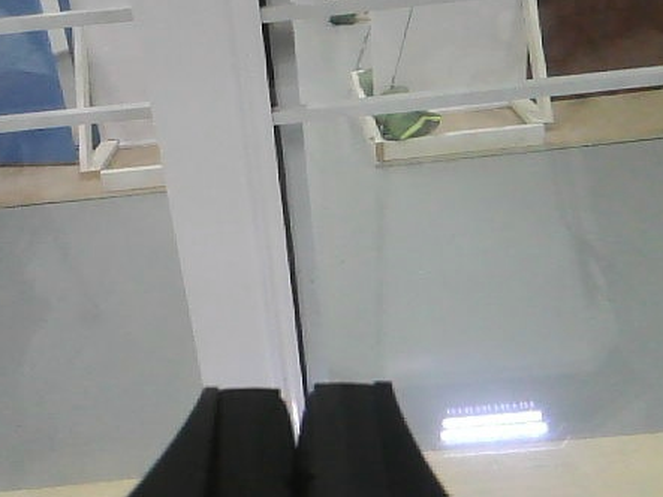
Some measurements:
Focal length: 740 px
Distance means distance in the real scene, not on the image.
range the spot at pixel 416,117 to the spot at pixel 244,297: 175 mm
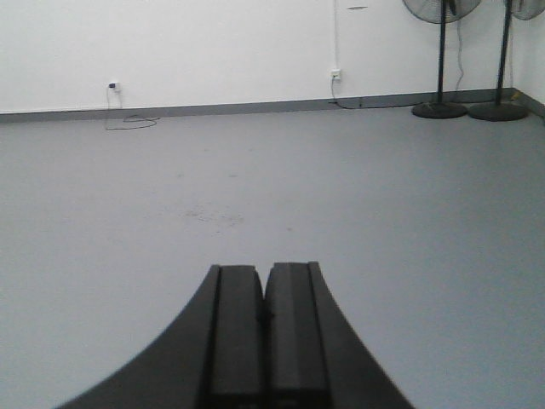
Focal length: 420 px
range the spot at pixel 384,70 to the spot at pixel 526,129: 1138 mm
